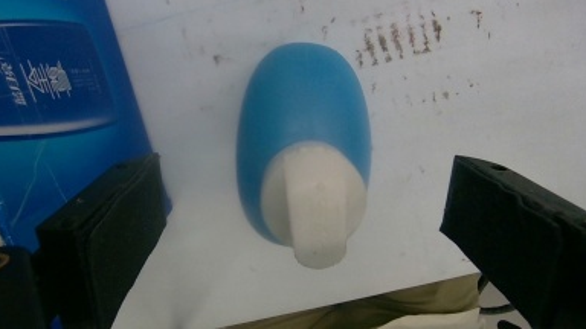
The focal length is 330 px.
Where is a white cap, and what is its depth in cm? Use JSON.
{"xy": [313, 189], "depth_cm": 9.5}
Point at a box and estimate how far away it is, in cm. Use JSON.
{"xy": [45, 119], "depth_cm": 16.1}
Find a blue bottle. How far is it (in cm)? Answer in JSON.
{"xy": [304, 134], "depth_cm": 11.4}
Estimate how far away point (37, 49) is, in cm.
16.6
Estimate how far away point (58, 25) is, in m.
0.19
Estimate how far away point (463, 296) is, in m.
0.44
